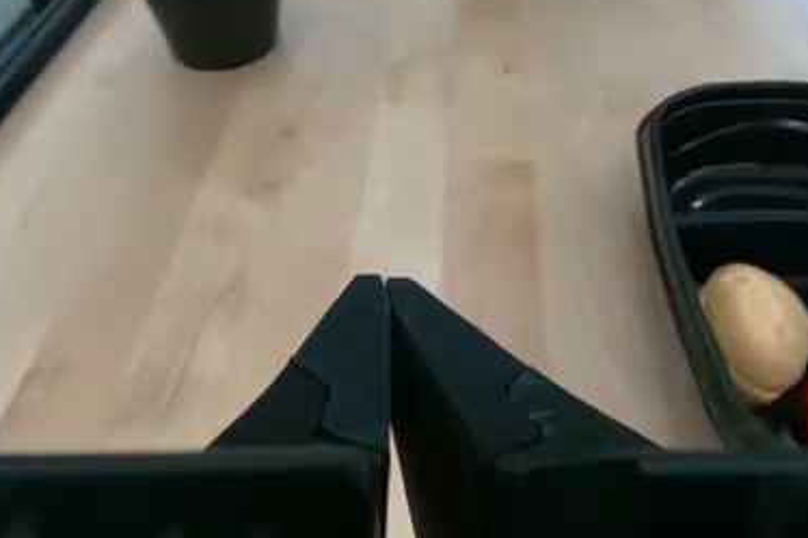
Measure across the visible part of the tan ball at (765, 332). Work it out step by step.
Physical size ≈ 5.2 cm
Opposite edges: (735, 263), (789, 388)
Apparent size = √((789 − 735)² + (388 − 263)²) = 136 px
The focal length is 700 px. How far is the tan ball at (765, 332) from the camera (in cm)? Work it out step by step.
Distance from the camera = focal length × physical size ÷ apparent size = 700 × 5.2 ÷ 136 = 26.8 cm
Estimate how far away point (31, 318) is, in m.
0.347
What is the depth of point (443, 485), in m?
0.074
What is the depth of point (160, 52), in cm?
52.5
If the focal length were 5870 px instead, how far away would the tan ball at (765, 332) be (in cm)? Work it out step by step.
Distance from the camera = focal length × physical size ÷ apparent size = 5870 × 5.2 ÷ 136 = 224.4 cm
